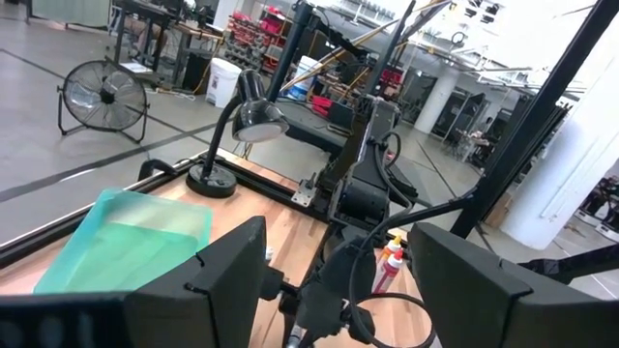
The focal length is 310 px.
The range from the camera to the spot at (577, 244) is 3.61 m.
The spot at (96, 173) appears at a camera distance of 2.04 m.
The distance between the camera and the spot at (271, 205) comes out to 0.84 m.
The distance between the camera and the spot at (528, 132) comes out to 0.59 m.
